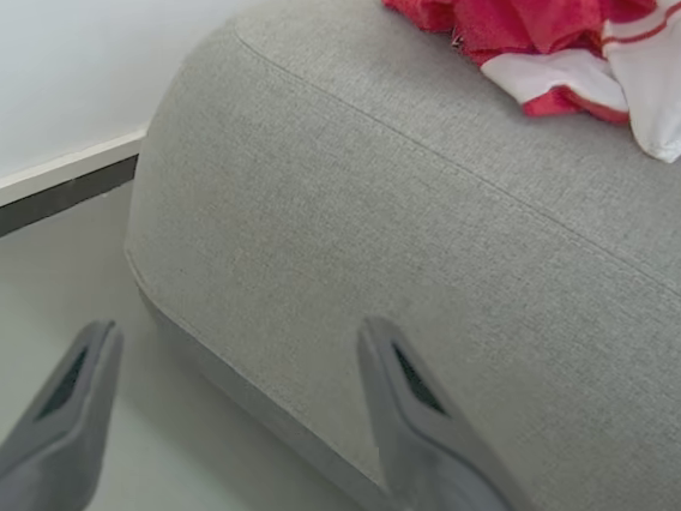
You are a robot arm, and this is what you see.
**Question:** how far away is the point at (532, 86) from the point at (462, 338)
In inches, please. Round it.
**Answer:** About 6 inches.

**Question:** For this image, is the point at (332, 436) less than 25 inches away from the camera? (yes/no)
**Answer:** Yes.

**Question:** So how far away from us is the point at (402, 77) in this picture? In inches, please. Round it.
**Answer:** About 15 inches.

